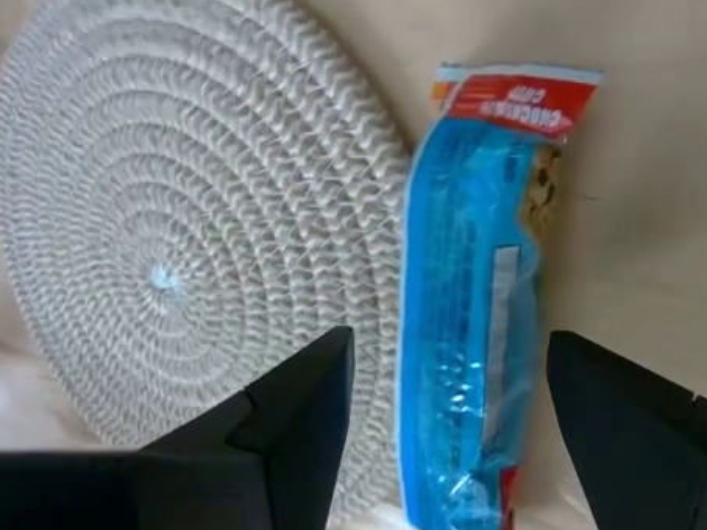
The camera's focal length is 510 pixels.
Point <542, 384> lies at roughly 126 mm from the camera.
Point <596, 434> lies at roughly 79 mm from the camera.
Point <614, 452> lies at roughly 74 mm from the camera.
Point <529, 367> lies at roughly 111 mm from the camera.
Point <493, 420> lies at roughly 110 mm from the camera.
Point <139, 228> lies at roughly 195 mm from the camera.
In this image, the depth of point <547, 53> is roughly 106 mm.
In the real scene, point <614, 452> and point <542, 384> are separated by 53 mm, point to point.
